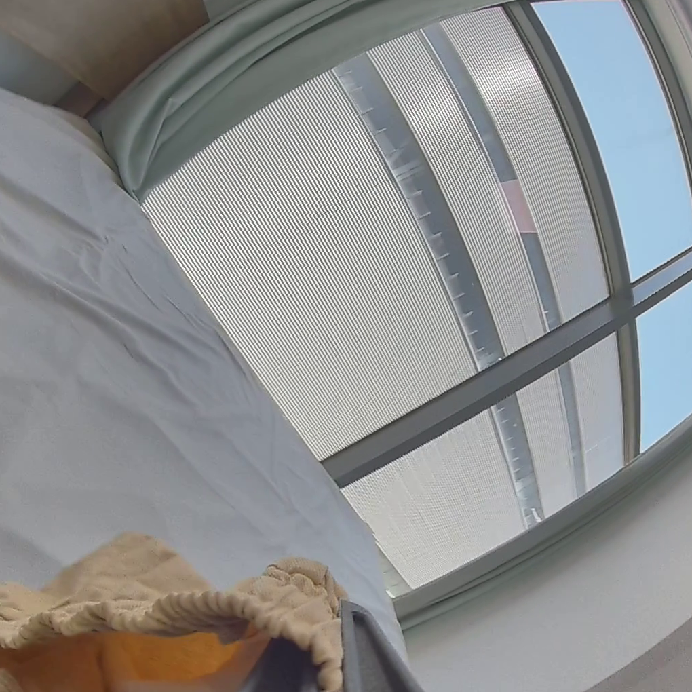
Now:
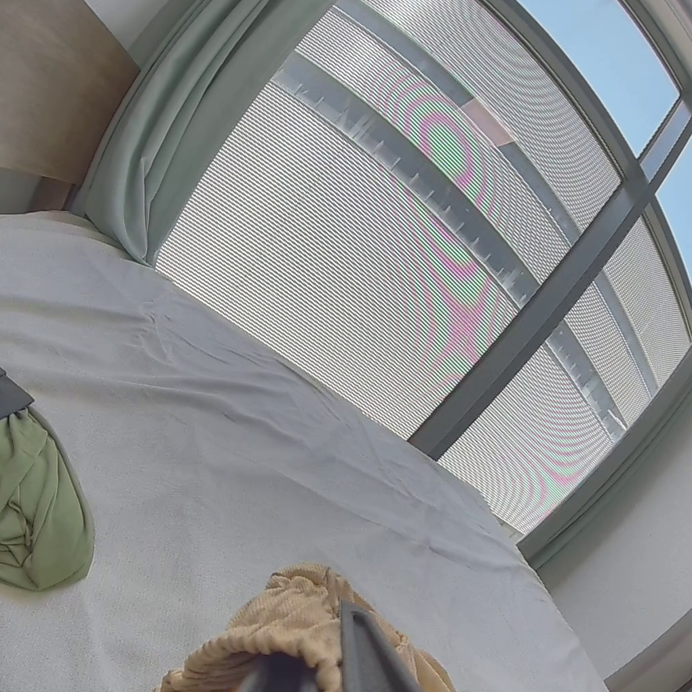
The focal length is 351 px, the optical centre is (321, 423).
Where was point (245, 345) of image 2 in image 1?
[191, 306]
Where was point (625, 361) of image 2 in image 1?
[561, 456]
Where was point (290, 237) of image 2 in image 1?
[277, 226]
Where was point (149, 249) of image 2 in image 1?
[143, 184]
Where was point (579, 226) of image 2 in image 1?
[561, 319]
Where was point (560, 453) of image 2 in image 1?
[464, 524]
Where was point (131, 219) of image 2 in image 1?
[137, 150]
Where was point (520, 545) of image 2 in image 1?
[399, 597]
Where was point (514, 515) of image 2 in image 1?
[405, 566]
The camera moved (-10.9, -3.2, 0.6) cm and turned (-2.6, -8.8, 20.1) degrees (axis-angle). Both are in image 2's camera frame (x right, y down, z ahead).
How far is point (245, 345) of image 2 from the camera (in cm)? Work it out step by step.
Match in image 1: (191, 306)
Lens distortion: too large to triangulate
Depth by eye: about 96.7 cm
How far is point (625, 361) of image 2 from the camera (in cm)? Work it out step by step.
Match in image 1: (561, 456)
Lens distortion: too large to triangulate
Depth by eye: about 144.0 cm
